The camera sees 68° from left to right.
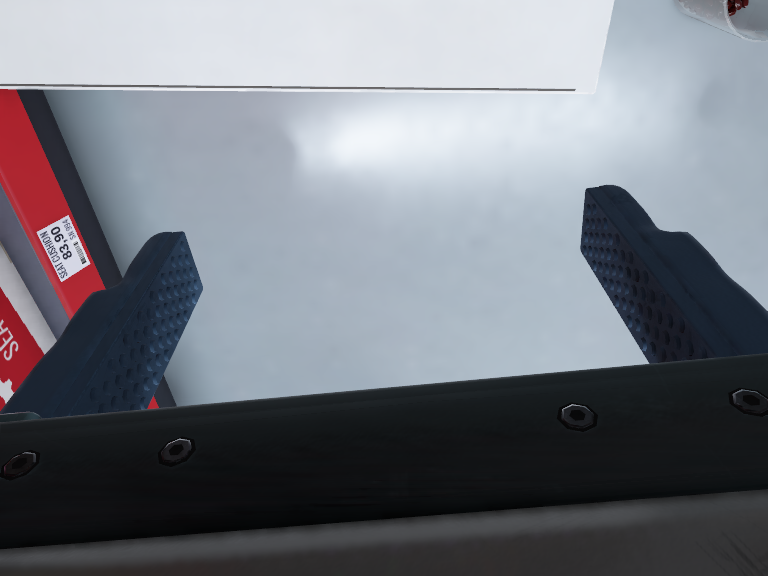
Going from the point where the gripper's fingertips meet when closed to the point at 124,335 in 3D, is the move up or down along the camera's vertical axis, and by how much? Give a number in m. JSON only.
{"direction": "down", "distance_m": 0.024}

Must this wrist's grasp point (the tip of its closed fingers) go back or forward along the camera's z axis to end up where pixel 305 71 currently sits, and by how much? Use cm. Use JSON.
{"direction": "forward", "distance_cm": 14.8}

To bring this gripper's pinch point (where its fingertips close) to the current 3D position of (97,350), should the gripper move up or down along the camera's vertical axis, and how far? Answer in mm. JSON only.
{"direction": "down", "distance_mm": 26}

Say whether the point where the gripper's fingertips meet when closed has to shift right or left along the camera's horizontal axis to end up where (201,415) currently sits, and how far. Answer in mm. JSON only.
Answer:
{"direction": "left", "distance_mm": 25}

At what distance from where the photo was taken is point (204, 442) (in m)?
0.074

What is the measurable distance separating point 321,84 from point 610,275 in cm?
22.4

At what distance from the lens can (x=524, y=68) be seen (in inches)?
12.25

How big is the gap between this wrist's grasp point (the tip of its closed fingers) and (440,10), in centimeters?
18.7

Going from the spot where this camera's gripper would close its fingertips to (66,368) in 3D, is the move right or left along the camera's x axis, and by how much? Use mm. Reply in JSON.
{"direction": "left", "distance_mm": 62}

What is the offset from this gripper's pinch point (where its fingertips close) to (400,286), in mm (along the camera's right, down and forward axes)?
(21, 12, 580)

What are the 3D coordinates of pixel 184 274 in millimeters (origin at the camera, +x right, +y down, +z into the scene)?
(-55, -4, 157)

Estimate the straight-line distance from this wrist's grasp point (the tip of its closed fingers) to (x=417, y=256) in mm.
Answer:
558

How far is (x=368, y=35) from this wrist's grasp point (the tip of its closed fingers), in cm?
18.3

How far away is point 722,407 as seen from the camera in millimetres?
69

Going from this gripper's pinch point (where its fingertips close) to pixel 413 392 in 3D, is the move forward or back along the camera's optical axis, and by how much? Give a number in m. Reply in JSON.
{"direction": "back", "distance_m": 0.086}

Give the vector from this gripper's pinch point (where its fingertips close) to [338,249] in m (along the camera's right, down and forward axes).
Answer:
(-0.057, -0.034, 0.550)

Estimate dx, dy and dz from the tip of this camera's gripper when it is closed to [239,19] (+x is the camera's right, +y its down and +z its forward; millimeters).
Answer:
(-75, -126, 133)

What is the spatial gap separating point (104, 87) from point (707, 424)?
338mm

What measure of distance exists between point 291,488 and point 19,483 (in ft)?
0.115

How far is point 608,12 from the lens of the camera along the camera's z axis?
0.296 metres
